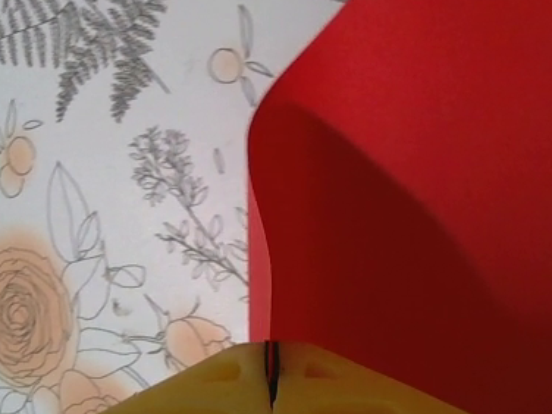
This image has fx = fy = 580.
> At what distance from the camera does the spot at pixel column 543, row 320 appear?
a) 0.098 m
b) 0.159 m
a
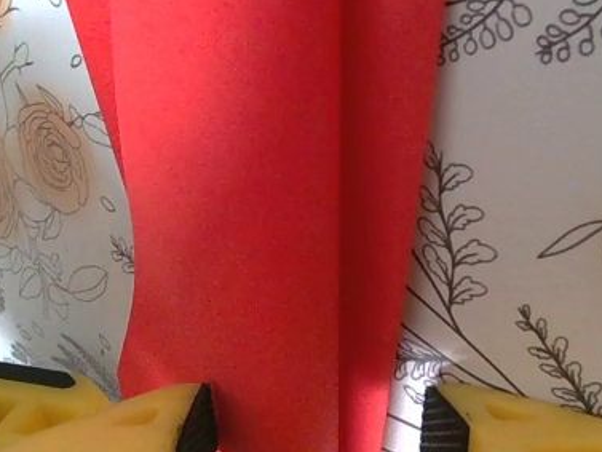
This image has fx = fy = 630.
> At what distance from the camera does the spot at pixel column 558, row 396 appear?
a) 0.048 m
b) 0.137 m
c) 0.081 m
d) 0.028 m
c
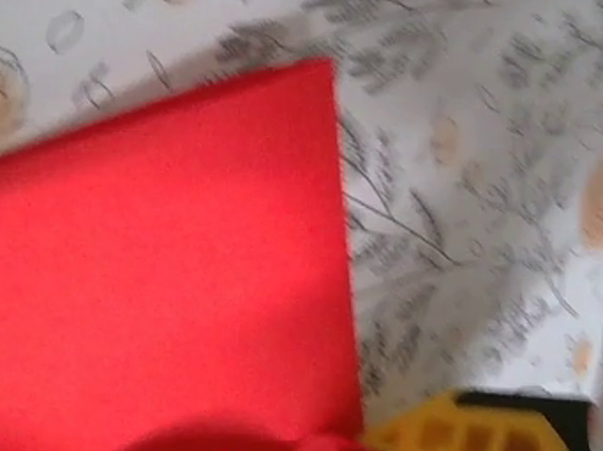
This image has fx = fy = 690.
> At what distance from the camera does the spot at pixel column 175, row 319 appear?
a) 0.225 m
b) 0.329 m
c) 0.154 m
c
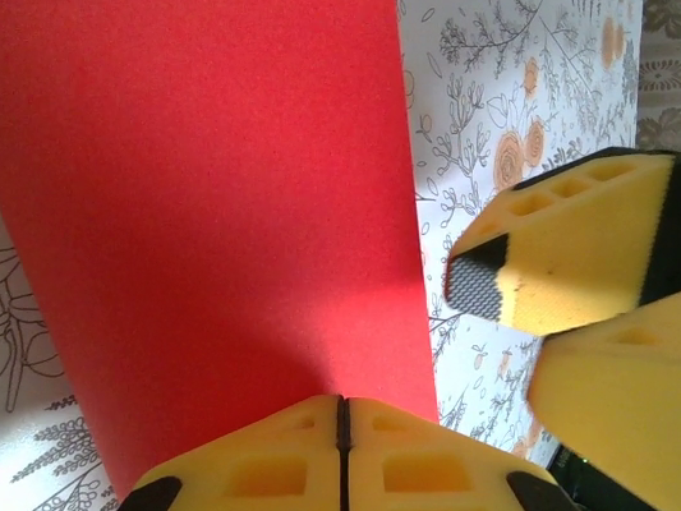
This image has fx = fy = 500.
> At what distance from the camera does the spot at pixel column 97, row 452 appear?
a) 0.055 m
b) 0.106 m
b
